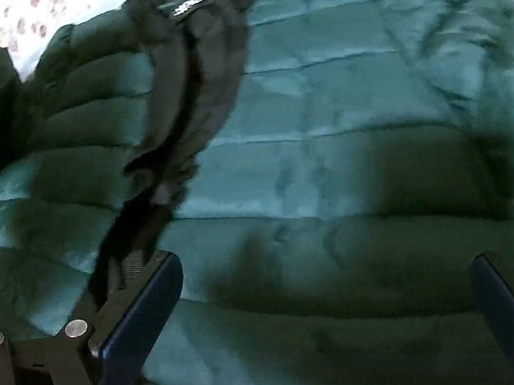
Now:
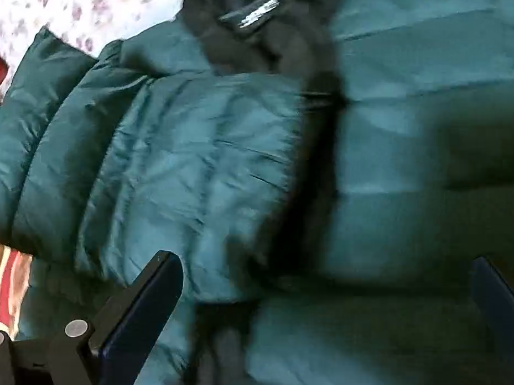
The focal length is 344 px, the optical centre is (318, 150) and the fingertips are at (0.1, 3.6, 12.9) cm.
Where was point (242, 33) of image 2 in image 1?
[173, 20]
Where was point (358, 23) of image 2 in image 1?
[269, 12]
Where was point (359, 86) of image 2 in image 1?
[262, 61]
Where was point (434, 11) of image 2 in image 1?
[331, 2]
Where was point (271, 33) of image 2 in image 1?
[197, 20]
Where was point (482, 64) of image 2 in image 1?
[362, 41]
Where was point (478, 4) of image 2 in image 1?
out of view
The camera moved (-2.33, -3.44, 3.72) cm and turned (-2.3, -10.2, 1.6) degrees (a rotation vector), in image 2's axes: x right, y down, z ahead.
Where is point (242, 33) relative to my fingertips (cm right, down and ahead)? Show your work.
Same point in image 1: (173, 20)
Lens distortion: too large to triangulate
Depth by eye ≈ 23.5 cm
Right of the camera ≈ -5.6 cm
Down from the camera ≈ -8.5 cm
From the fingertips = (right, down, depth) - fingertips = (-5.6, -8.5, 23.5) - (0.1, 3.6, 12.9) = (-5.7, -12.1, 10.6) cm
Between the fingers? no
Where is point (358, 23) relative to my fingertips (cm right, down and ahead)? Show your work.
Same point in image 1: (269, 12)
Lens distortion: too large to triangulate
Depth by eye ≈ 20.9 cm
Right of the camera ≈ 2.6 cm
Down from the camera ≈ -8.2 cm
From the fingertips = (right, down, depth) - fingertips = (2.6, -8.2, 20.9) - (0.1, 3.6, 12.9) = (2.5, -11.8, 8.0) cm
Between the fingers? no
